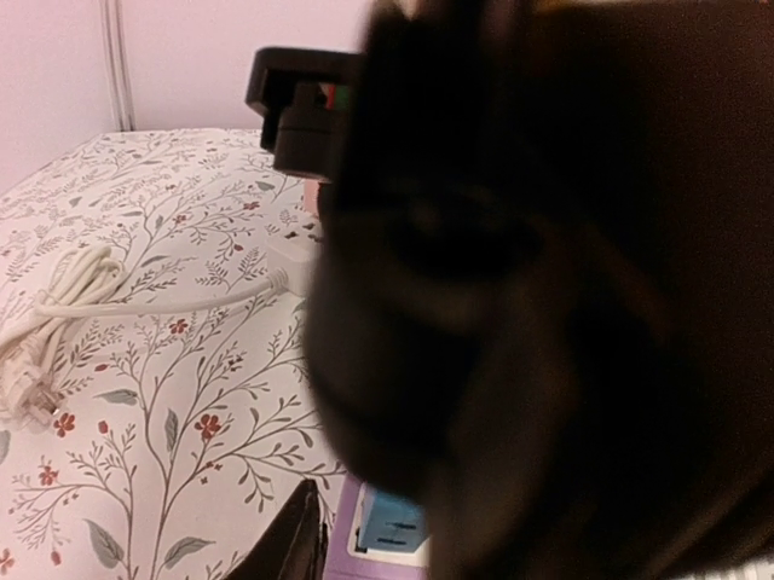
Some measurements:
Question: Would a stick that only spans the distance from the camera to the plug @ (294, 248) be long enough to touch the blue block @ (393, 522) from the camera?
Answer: Yes

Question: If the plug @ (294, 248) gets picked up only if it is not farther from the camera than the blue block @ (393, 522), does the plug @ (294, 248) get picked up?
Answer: No

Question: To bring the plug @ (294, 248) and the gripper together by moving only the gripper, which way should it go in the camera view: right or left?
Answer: Left

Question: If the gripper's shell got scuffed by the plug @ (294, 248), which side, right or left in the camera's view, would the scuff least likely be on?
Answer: Right

